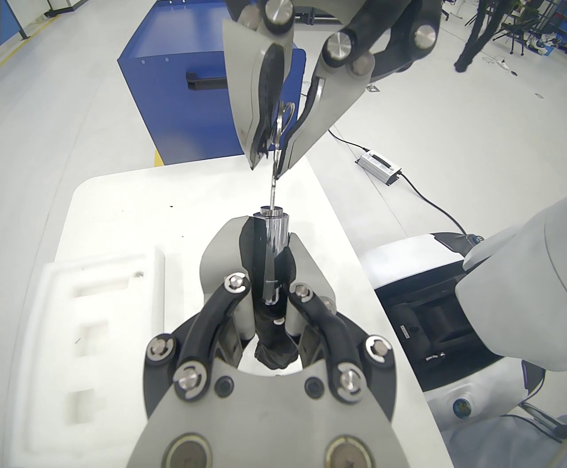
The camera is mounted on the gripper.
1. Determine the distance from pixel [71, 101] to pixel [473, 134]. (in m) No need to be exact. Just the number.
3.73
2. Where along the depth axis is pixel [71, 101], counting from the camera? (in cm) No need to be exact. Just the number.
181
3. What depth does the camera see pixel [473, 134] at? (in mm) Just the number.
1804
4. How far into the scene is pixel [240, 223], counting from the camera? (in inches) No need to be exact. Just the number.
4
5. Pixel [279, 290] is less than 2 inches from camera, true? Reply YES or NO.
NO
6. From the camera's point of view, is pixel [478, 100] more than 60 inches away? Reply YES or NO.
YES
